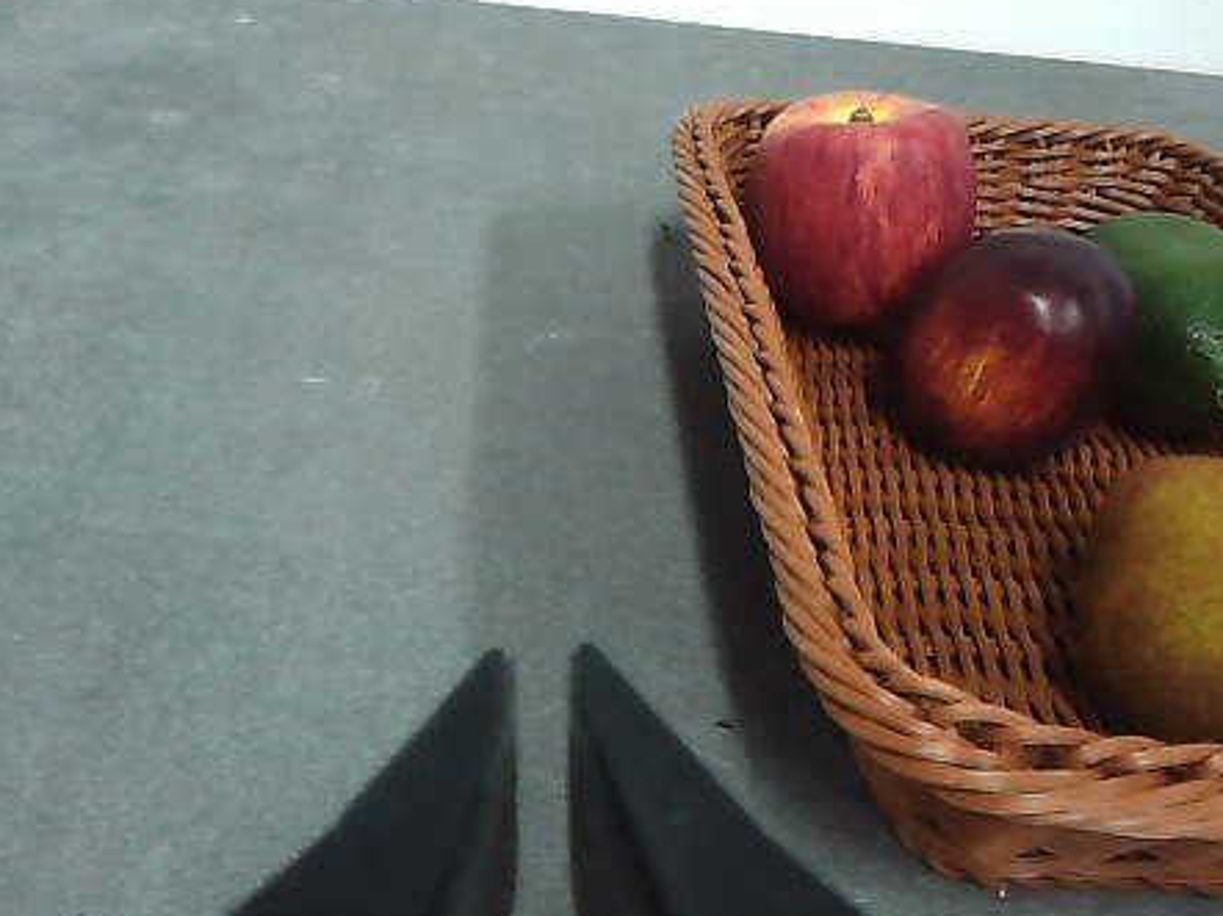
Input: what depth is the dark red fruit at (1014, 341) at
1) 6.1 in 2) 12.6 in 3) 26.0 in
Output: 2
